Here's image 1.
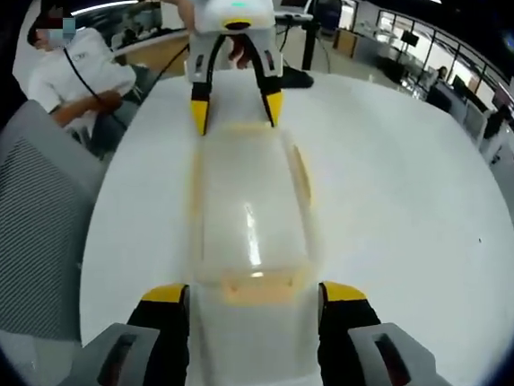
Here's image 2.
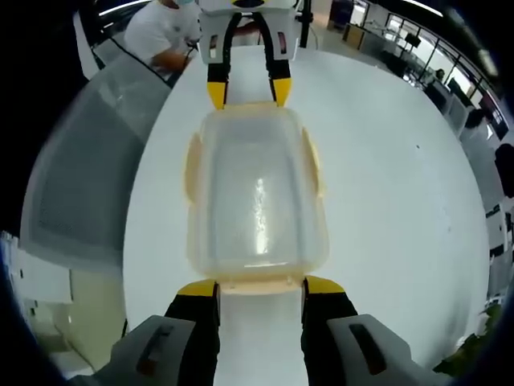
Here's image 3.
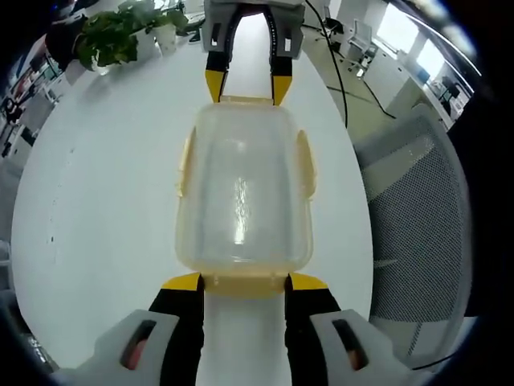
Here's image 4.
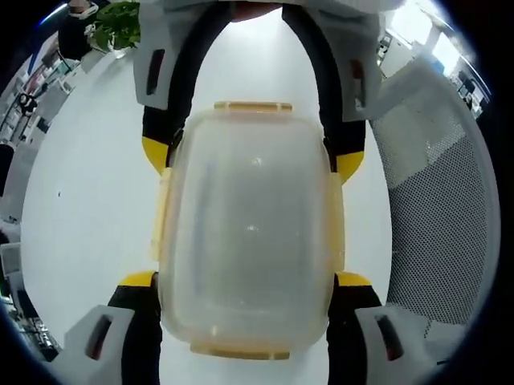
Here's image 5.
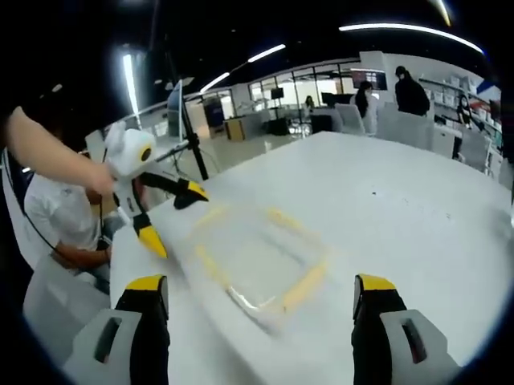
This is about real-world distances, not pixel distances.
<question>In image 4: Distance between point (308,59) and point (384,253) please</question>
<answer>37.8 centimetres</answer>
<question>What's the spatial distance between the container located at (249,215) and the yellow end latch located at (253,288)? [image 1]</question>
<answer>6.6 centimetres</answer>
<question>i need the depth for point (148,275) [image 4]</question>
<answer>8.4 centimetres</answer>
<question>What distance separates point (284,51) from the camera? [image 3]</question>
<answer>12.3 centimetres</answer>
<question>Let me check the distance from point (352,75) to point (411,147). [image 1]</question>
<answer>323.6 centimetres</answer>
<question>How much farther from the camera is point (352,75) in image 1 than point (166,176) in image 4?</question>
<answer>237.1 centimetres</answer>
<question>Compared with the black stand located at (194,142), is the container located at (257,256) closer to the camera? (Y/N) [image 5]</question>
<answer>Y</answer>
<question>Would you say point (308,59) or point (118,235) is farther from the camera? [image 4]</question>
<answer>point (308,59)</answer>
